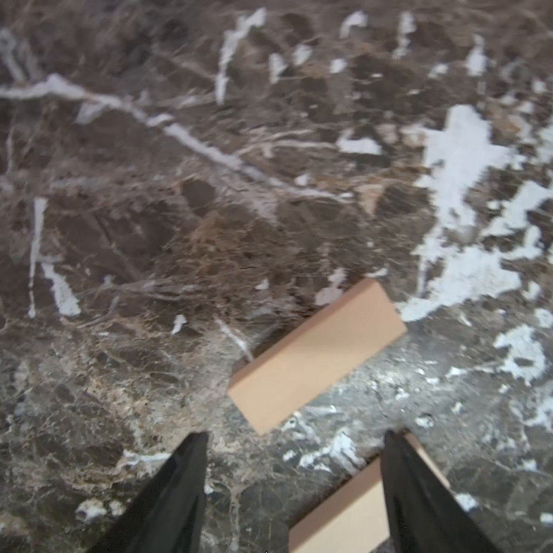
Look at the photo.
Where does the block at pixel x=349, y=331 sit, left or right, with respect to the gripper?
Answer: right
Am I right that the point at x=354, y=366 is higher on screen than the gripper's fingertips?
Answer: Yes.
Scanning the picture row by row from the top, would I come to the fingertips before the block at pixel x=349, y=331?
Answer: No.
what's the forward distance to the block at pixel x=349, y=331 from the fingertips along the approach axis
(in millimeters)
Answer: 61 mm along the approach axis.
